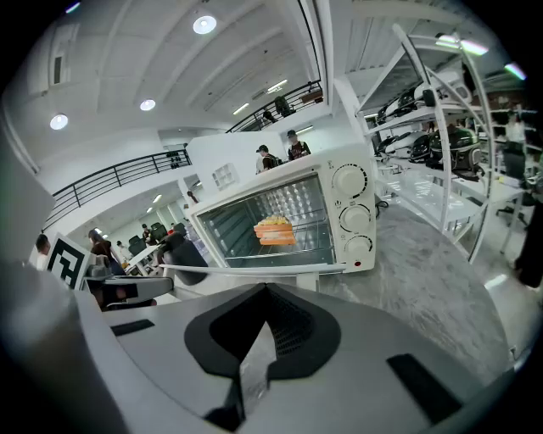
Am I right that point <321, 281> is closer to the camera than point <311, 144>, or not? Return a boolean. Answer: true
Am I right that point <237, 190> is closer to the camera than point <323, 114>, or not? Return a boolean. Answer: true
Am I right that point <226, 168> is closer to the camera than point <355, 131>, or not? Return a boolean. Answer: false
Determine the distance from point <311, 144> to point <237, 190>. Answer: 5.77 m
What's the depth of point <375, 276> in this frame? Answer: 0.22 m
